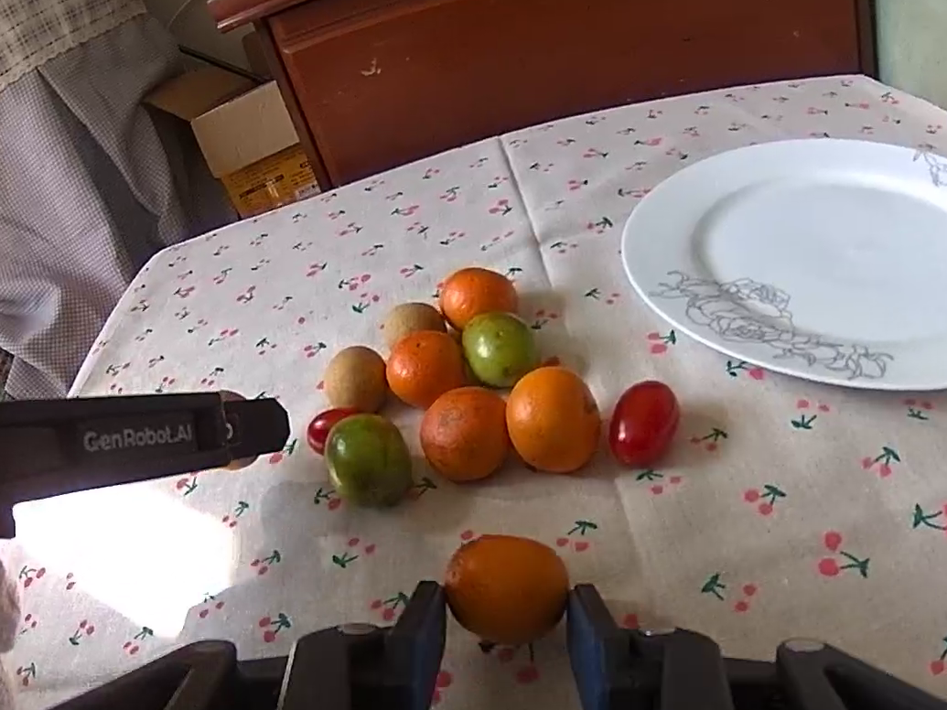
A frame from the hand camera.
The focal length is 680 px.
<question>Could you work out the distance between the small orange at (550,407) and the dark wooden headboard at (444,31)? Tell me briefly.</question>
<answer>Somewhere around 34.9 centimeters.</answer>
